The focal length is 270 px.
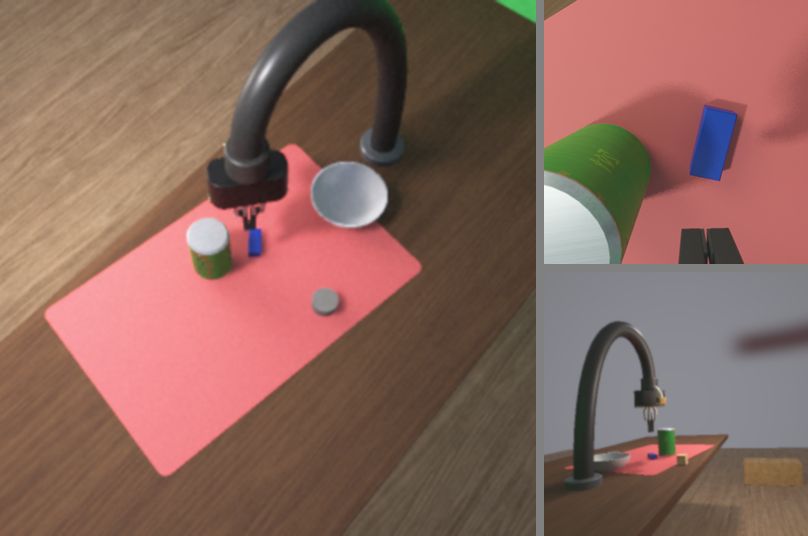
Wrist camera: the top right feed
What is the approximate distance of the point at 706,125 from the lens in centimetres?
19.3

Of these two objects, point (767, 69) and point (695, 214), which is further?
point (695, 214)

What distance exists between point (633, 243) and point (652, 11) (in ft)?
0.63

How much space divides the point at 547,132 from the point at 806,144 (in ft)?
0.68

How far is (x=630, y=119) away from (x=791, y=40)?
0.448 ft

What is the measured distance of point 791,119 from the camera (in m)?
0.21

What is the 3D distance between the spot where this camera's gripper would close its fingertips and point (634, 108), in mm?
122

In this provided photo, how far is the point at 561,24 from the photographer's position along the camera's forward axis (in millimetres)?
201

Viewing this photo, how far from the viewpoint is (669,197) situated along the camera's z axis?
228mm

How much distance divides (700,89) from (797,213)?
0.14m

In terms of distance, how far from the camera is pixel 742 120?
0.692ft

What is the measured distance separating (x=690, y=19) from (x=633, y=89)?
67mm

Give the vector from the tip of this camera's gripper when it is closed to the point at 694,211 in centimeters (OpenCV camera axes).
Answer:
(0.3, 2.1, 10.9)

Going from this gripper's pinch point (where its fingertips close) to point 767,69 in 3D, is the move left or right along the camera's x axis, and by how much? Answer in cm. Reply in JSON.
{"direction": "right", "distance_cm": 5.7}

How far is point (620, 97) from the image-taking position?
0.691 ft

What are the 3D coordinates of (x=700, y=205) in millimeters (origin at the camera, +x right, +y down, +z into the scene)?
(21, 63, 228)

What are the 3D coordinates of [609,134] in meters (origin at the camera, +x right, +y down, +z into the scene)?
(-0.045, 0.001, 0.185)

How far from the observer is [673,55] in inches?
7.96

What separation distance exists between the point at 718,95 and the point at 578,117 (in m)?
0.11

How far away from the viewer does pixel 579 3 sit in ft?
0.65

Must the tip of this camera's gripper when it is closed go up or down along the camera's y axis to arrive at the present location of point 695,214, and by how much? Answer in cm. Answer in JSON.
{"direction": "down", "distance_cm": 2.4}

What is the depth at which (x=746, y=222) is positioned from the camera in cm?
23.0

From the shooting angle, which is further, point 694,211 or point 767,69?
point 694,211

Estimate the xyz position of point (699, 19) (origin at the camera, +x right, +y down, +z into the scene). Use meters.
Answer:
(0.017, -0.082, 0.196)
